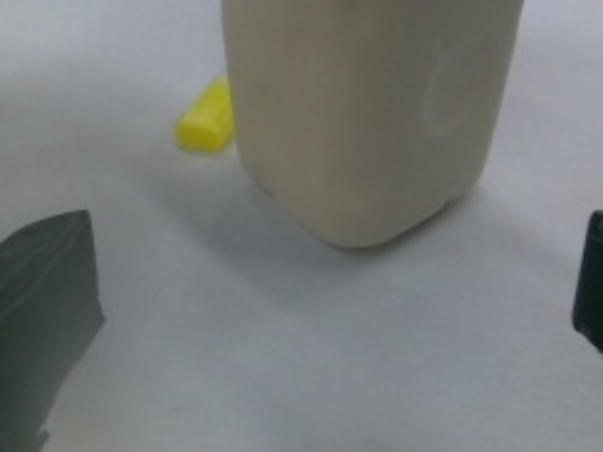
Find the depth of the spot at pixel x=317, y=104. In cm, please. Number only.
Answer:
15.4
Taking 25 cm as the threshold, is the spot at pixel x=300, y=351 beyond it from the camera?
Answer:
No.
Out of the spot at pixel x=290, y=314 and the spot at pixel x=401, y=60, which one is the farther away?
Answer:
spot at pixel x=290, y=314
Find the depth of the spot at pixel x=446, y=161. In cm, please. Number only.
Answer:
18.2
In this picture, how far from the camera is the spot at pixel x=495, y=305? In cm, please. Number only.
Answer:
17.8
